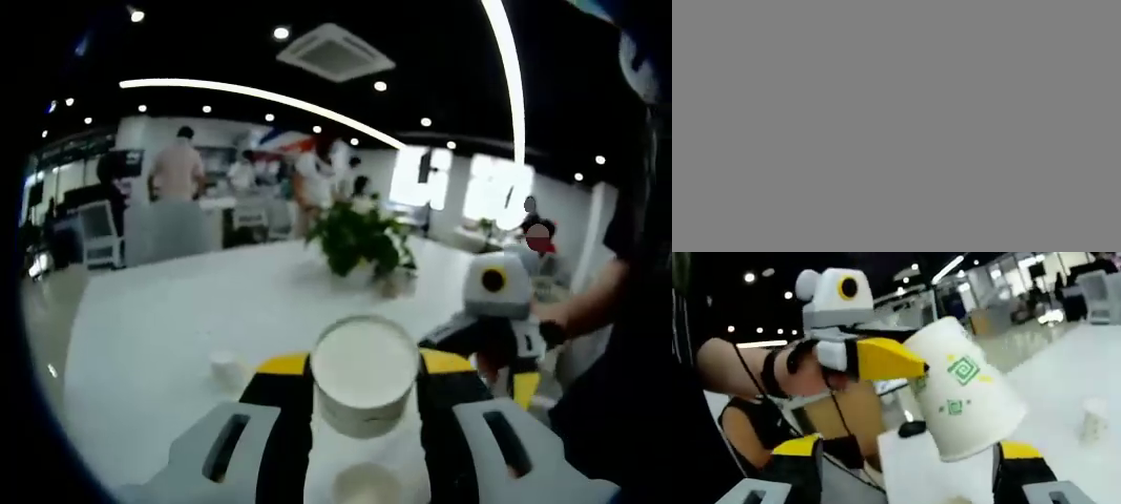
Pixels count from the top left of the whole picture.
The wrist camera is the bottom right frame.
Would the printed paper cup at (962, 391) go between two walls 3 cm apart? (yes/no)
no
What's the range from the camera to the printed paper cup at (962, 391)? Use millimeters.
Roughly 113 mm.
